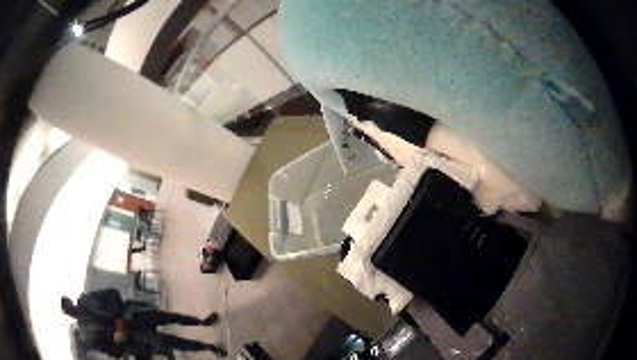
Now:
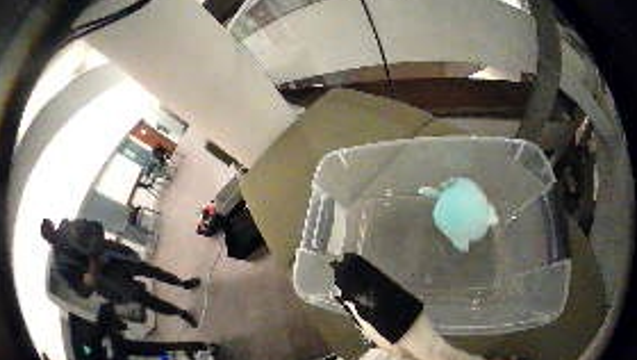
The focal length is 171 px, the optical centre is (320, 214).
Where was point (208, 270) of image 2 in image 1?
[221, 302]
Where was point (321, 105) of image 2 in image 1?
[270, 131]
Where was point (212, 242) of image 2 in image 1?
[217, 277]
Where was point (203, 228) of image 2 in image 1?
[206, 267]
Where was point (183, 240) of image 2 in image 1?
[190, 286]
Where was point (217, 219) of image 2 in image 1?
[216, 254]
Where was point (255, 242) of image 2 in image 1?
[254, 260]
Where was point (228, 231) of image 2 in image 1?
[229, 261]
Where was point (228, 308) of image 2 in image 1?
[249, 326]
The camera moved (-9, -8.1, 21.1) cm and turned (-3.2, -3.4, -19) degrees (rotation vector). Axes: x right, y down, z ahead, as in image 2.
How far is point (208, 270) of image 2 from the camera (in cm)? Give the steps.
Same point in image 1: (221, 302)
Lens distortion: too large to triangulate
Depth by eye ~ 149.1 cm
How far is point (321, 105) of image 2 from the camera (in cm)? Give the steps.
Same point in image 1: (270, 131)
Lens distortion: too large to triangulate
Depth by eye ~ 79.0 cm
